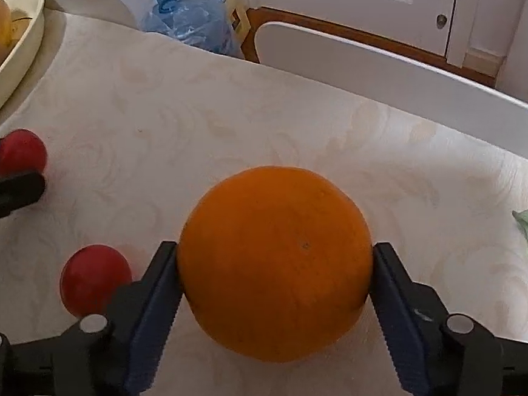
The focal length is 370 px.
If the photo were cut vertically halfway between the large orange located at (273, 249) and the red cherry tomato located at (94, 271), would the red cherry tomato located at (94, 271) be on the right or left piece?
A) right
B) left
B)

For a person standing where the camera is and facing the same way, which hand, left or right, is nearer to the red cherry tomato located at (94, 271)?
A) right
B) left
B)

